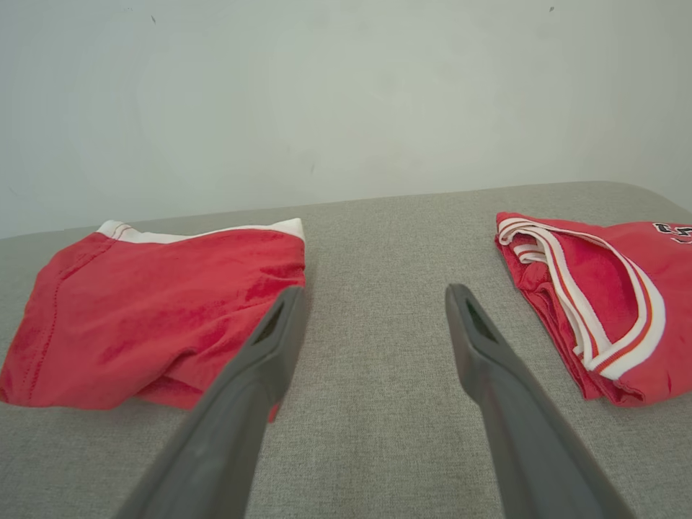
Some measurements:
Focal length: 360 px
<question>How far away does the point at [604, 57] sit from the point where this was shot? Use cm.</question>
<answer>Approx. 51.3 cm</answer>
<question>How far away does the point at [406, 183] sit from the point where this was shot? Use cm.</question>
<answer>Approx. 64.6 cm</answer>
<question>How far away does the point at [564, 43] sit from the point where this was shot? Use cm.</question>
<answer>Approx. 51.1 cm</answer>
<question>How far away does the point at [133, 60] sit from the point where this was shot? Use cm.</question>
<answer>Approx. 58.9 cm</answer>
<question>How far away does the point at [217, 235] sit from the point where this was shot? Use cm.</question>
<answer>Approx. 28.0 cm</answer>
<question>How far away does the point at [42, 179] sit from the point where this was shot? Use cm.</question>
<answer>Approx. 70.4 cm</answer>
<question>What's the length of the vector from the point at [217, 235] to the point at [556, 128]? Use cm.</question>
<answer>Approx. 57.4 cm</answer>
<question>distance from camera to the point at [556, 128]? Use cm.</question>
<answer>Approx. 57.1 cm</answer>
